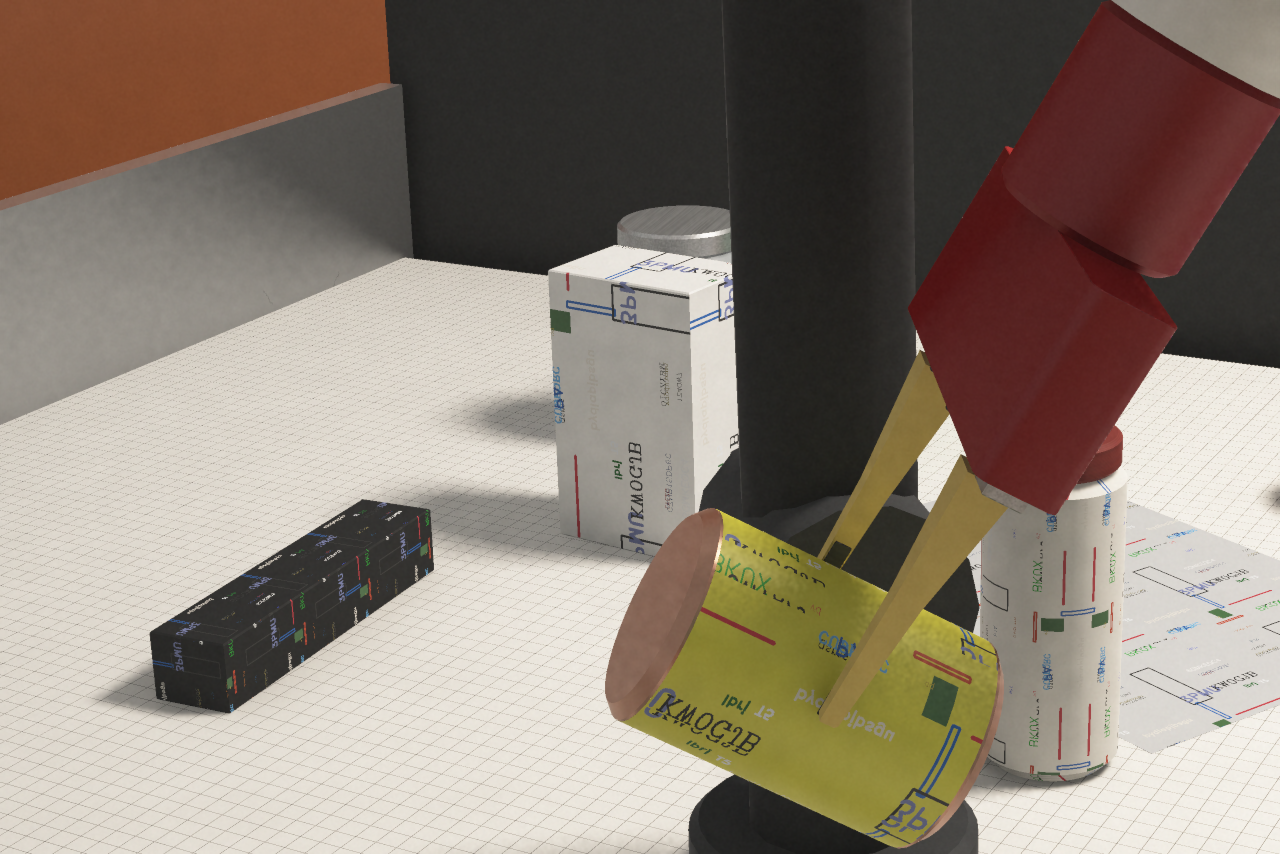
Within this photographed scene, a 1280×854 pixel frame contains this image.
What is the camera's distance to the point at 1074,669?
101.1cm

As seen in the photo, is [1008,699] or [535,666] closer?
[1008,699]

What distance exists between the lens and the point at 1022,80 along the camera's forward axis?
1616 millimetres

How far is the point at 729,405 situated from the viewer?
4.176 feet

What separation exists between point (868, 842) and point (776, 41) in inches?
12.06

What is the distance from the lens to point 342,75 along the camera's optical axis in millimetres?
4605

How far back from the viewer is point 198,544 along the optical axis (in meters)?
1.33

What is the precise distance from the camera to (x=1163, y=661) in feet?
3.75

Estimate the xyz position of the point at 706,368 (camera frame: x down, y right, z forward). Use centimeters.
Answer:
(-3.0, 3.5, 124.9)

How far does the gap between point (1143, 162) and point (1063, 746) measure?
0.40m

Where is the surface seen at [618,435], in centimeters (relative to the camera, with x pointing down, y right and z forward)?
(0.5, -1.1, 128.0)

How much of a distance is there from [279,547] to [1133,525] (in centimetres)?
46.8

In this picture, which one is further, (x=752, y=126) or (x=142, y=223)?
(x=142, y=223)

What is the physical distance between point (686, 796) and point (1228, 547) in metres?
0.39

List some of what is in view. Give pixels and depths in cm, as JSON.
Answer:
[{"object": "jar", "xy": [1059, 624], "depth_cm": 100.3}, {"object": "can", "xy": [768, 665], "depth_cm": 73.4}]

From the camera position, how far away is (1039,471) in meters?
0.67

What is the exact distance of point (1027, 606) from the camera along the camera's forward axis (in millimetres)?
1005

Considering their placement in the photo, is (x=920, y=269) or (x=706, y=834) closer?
(x=706, y=834)
